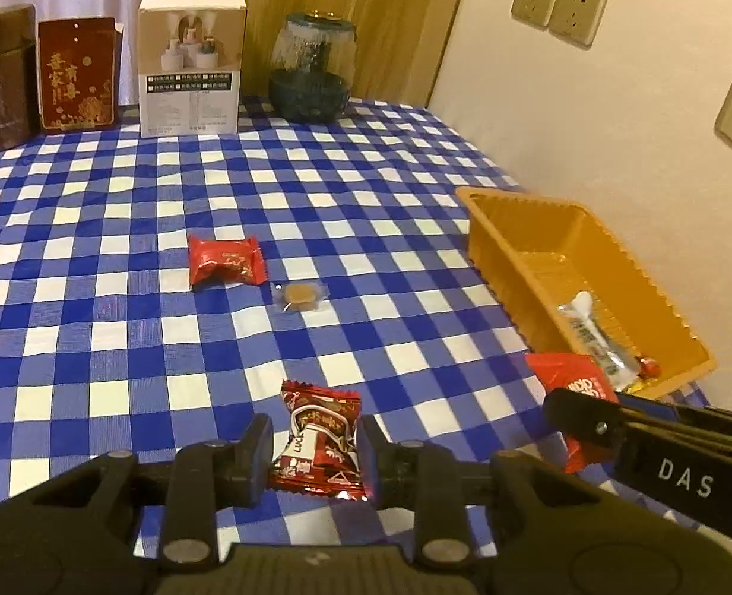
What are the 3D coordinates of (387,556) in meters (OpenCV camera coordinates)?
(0.004, 0.039, 0.059)

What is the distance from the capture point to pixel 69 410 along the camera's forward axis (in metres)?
0.233

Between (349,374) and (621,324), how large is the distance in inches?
13.33

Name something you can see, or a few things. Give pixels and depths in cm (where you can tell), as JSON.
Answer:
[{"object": "dark red candy packet", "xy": [320, 446], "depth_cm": 13.9}, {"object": "checked desk", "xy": [90, 309], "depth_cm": 29.6}, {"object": "white box", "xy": [191, 71], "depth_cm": 47.6}, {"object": "small clear-wrapped brown sweet", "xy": [299, 295]}, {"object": "glass jar", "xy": [311, 68]}]

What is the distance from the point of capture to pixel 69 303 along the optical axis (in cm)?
29.4

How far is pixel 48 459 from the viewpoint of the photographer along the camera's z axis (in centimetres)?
20.4

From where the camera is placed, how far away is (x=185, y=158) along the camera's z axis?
489mm

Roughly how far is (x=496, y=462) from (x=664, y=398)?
41.3 cm

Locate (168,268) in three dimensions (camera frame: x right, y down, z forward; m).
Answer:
(-0.168, -0.026, 0.352)

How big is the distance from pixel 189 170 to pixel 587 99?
0.535 metres

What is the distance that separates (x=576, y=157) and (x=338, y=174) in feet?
1.113

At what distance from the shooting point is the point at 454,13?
703 millimetres

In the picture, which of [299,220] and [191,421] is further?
[299,220]

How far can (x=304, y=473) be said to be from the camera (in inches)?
5.21

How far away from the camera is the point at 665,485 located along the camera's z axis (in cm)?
10.7

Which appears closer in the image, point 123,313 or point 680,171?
point 123,313

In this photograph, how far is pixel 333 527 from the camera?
0.232m
